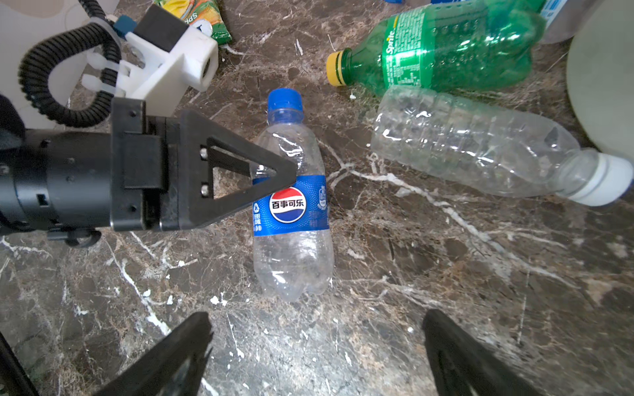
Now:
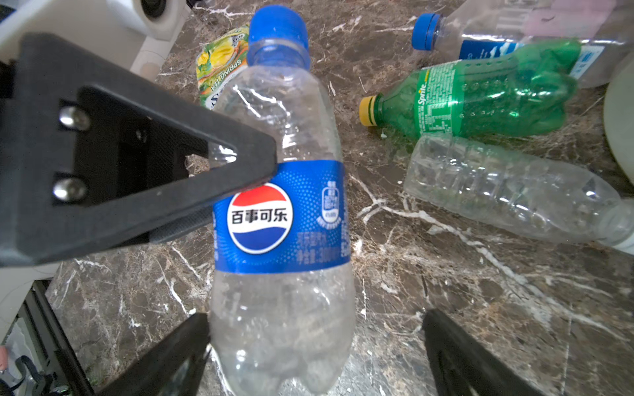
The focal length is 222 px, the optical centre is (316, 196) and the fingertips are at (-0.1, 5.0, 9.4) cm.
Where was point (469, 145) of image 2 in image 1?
[437, 95]
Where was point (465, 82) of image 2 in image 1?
[434, 27]
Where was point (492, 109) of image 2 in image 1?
[461, 56]
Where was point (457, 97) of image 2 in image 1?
[426, 45]
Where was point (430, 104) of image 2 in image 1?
[398, 53]
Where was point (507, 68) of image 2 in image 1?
[476, 10]
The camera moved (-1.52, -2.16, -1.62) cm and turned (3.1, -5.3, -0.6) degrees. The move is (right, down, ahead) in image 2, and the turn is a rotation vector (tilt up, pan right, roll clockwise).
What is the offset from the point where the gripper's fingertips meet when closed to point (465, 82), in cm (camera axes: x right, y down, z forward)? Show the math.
Match in image 1: (434, 27)
Lens distortion: small
With the camera's turn undone = (434, 27) rotated by (-3.1, 5.3, 0.6) degrees = (458, 38)
Shift in y = 38 - 82 = -44 px
Pixels from centre = 38 - 196 = -158 px
Depth = (focal length * move down - pixels from centre * move ahead) / shift = (222 * (-2.16) - (-158) * (-1.62)) / (-44) = (-479.52 - 255.96) / (-44) = -735.48 / (-44) = 16.7 cm
Right of the camera ≈ 11.2 cm
Down from the camera ≈ -8.0 cm
From the fingertips = (right, down, depth) - fingertips = (11.2, -8.0, 16.7) - (-0.1, 5.0, 9.4) = (11.3, -13.0, 7.3) cm
Would closing now pinch that exact spot? no
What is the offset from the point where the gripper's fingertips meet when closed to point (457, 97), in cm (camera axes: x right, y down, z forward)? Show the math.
Match in image 1: (426, 45)
Lens distortion: small
With the camera's turn undone = (426, 45) rotated by (-3.1, 5.3, 0.6) degrees = (450, 56)
Shift in y = 56 - 97 = -41 px
Pixels from centre = 56 - 196 = -140 px
Depth = (focal length * move down - pixels from centre * move ahead) / shift = (222 * (-2.16) - (-140) * (-1.62)) / (-41) = (-479.52 - 226.8) / (-41) = -706.32 / (-41) = 17.2 cm
Right of the camera ≈ 10.9 cm
Down from the camera ≈ -7.2 cm
From the fingertips = (right, down, depth) - fingertips = (10.9, -7.2, 17.2) - (-0.1, 5.0, 9.4) = (11.0, -12.2, 7.8) cm
Would closing now pinch that exact spot? no
